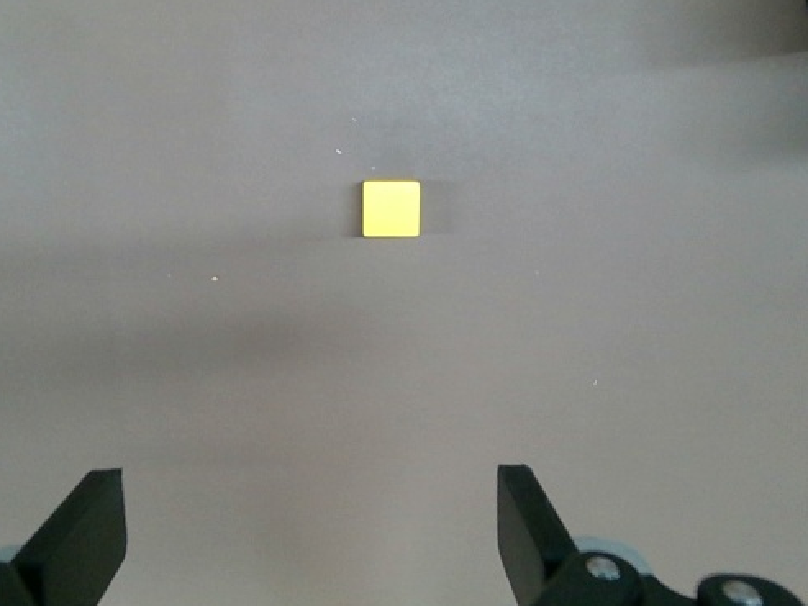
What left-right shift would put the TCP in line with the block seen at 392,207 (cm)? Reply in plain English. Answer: My estimate is 4.9 cm to the right.
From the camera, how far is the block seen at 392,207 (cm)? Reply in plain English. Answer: Looks like 55.9 cm.
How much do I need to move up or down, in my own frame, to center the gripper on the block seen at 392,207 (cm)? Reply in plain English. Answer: That's 5.0 cm up, gripper frame.
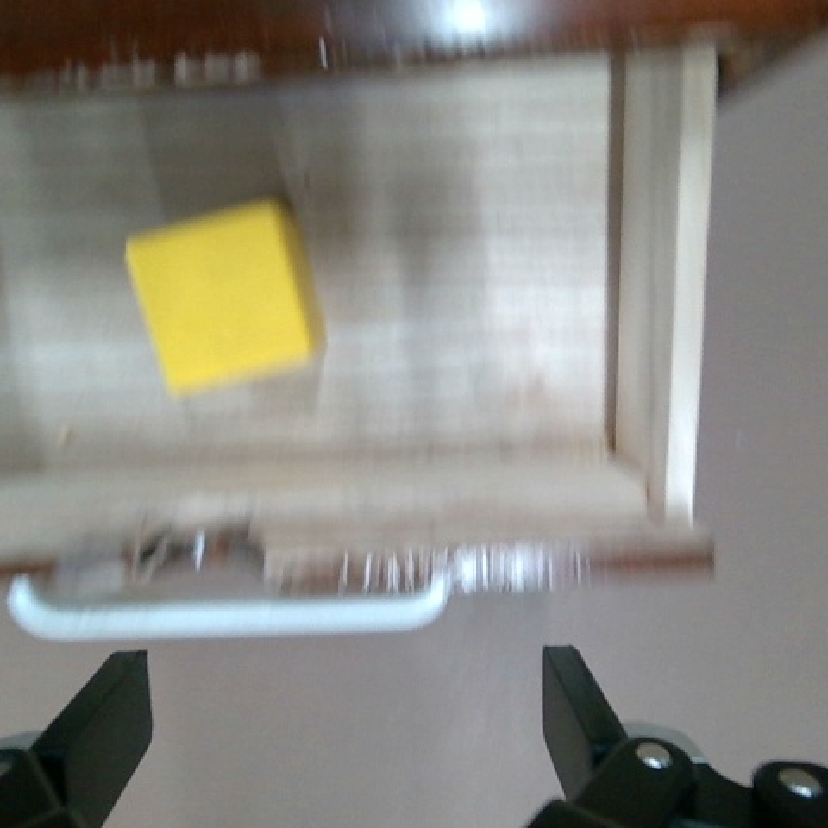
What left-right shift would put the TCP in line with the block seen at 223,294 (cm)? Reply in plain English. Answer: My estimate is 4.1 cm to the left.
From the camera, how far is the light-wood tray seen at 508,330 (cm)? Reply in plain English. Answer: Looks like 26.0 cm.
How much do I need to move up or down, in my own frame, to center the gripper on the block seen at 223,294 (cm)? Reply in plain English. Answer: That's 9.2 cm up, gripper frame.
